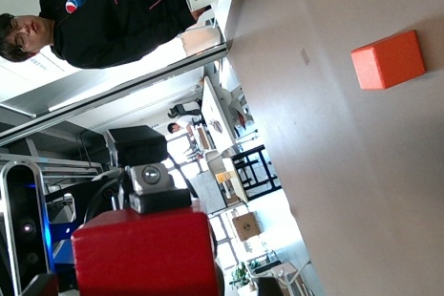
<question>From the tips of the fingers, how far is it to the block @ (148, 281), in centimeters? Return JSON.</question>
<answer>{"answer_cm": 3}</answer>
